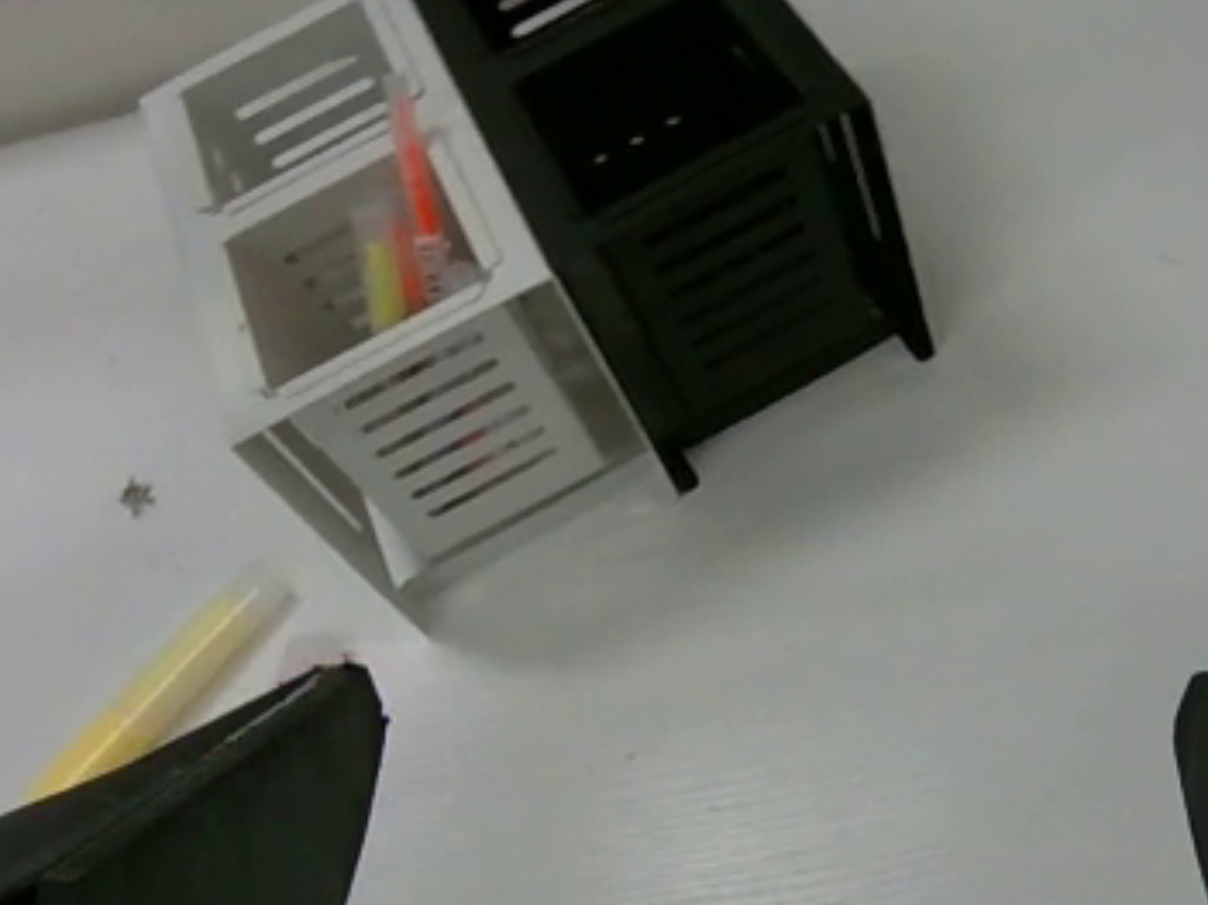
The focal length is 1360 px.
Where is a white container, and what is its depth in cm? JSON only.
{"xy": [425, 438], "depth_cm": 43.8}
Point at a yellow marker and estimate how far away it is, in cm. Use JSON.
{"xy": [218, 634], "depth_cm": 51.3}
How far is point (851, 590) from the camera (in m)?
0.465
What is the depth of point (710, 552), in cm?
48.7
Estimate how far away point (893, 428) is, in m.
0.494
